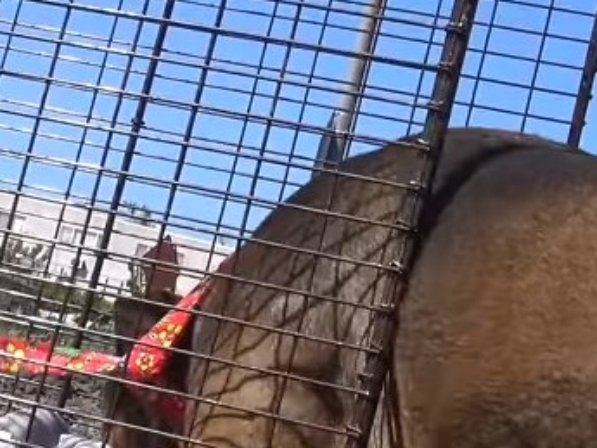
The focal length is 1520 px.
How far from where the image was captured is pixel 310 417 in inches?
131

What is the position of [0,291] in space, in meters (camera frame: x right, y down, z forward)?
(-0.70, 0.16, 3.63)

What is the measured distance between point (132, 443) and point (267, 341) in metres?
0.55

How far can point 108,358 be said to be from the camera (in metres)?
3.97

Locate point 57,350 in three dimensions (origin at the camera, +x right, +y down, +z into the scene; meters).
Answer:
(-0.60, 0.32, 3.84)

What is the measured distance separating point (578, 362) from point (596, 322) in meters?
0.08

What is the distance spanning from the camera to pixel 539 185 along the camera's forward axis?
3251mm

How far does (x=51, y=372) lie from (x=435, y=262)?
87cm

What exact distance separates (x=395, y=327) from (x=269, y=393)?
394 millimetres

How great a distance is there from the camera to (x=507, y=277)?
10.00 ft

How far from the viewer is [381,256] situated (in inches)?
133

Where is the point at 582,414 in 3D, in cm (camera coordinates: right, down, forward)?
(52, 35, 276)

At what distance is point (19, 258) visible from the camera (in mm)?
3890

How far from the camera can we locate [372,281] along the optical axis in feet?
10.9

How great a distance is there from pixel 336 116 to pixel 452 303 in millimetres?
734

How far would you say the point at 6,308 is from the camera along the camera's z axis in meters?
3.93

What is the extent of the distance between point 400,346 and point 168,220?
0.57 metres

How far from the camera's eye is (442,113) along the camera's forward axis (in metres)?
3.17
